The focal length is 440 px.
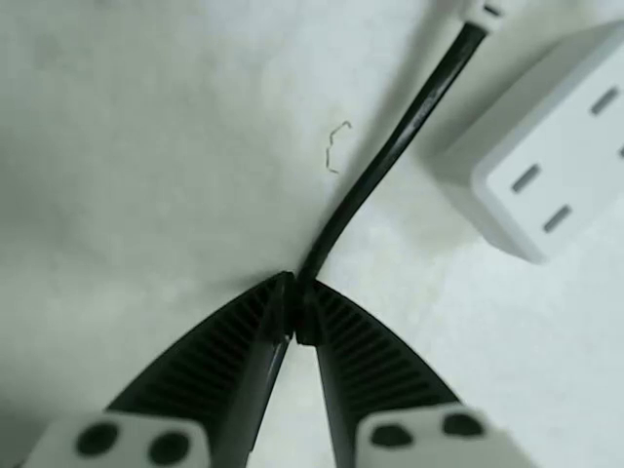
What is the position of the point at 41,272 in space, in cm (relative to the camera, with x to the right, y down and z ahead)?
(-7.4, 1.0, 11.7)

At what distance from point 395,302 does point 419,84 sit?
0.06 metres

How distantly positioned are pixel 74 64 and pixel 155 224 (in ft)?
0.13

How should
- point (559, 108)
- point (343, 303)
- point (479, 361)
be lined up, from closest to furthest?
point (559, 108) → point (343, 303) → point (479, 361)

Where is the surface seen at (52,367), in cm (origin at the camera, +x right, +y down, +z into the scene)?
(-7.8, 3.9, 12.8)

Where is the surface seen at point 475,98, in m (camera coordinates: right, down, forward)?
(0.037, -0.033, 0.106)

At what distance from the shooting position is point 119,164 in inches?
4.24

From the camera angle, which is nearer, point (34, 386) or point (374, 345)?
point (374, 345)

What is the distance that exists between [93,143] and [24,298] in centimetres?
4.9

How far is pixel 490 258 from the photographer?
0.403 ft

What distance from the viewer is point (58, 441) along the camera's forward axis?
0.215 feet

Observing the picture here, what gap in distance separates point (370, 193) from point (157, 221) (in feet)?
0.18

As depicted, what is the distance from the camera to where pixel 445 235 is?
11.9 centimetres

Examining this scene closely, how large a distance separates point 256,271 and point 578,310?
0.313 ft

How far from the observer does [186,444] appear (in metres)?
0.07

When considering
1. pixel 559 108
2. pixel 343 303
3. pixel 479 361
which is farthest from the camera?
pixel 479 361

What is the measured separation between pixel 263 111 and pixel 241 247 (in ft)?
0.12

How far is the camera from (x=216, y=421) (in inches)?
3.03

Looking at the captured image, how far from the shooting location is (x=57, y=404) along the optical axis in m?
0.13

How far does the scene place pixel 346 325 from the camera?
0.10 m

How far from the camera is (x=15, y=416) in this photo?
0.438 ft

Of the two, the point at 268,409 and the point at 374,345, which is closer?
the point at 374,345

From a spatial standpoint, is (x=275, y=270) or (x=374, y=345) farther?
(x=275, y=270)
